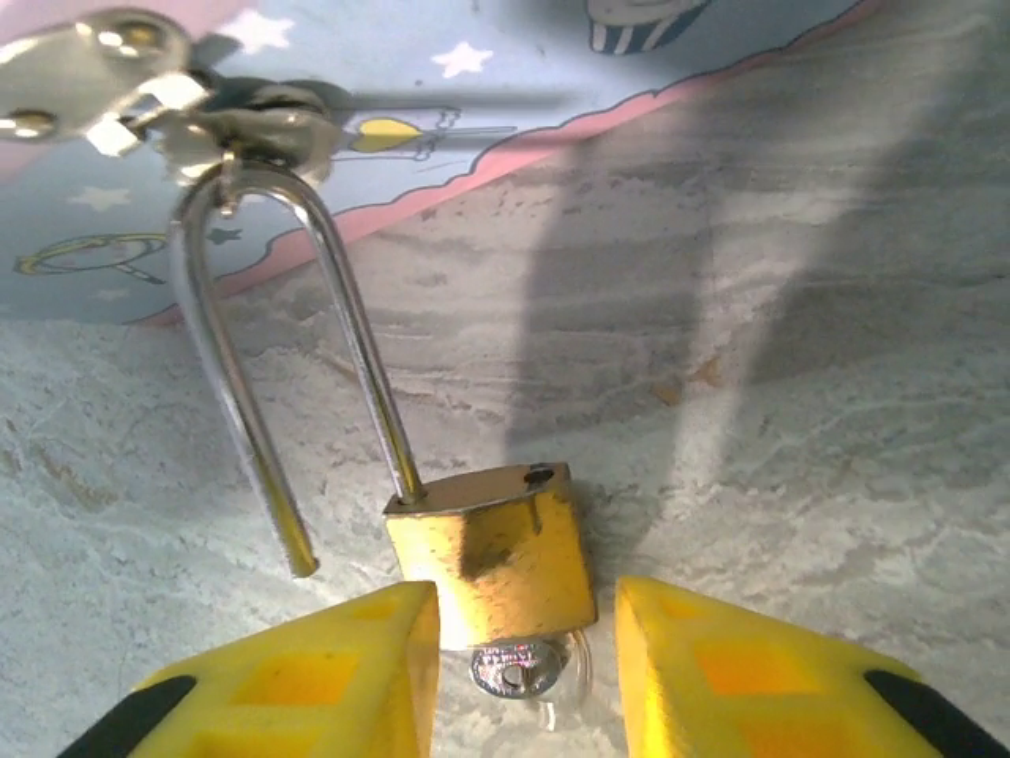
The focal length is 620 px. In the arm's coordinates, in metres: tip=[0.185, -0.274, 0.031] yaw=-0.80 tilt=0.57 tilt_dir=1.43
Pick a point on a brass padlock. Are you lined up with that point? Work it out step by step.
Brass padlock: at (493, 553)
Spot straight below the gripper: (528, 606)
Error right in the image: about -0.004 m
Error up in the image: about 0.008 m
Image right, in the arm's axes = (cos(yaw), sin(yaw)) = (cos(-0.80), sin(-0.80)) = (0.697, -0.717)
Image up, in the arm's axes = (-sin(yaw), cos(yaw)) = (0.717, 0.697)
Move = error right * image right + error up * image up = -0.004 * (0.697, -0.717) + 0.008 * (0.717, 0.697) = (0.003, 0.008) m
New position = tip + move = (0.185, -0.274) + (0.003, 0.008) = (0.188, -0.266) m
Distance to move = sqrt(0.003^2 + 0.008^2) = 0.009 m
Lined up (within 0.02 m)? 0.009 < 0.02, so yes
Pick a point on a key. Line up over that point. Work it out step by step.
Key: at (529, 671)
Spot straight below the gripper: (528, 606)
Error right in the image: about -0.005 m
Error up in the image: about -0.018 m
Image right, in the arm's axes = (cos(yaw), sin(yaw)) = (cos(-0.80), sin(-0.80)) = (0.697, -0.717)
Image up, in the arm's axes = (-sin(yaw), cos(yaw)) = (0.717, 0.697)
Move = error right * image right + error up * image up = -0.005 * (0.697, -0.717) + (-0.018) * (0.717, 0.697) = (-0.016, -0.009) m
New position = tip + move = (0.185, -0.274) + (-0.016, -0.009) = (0.169, -0.283) m
Distance to move = sqrt((-0.016)^2 + (-0.009)^2) = 0.018 m
Lined up before moving (within 0.02 m)? 0.018 < 0.02, so yes
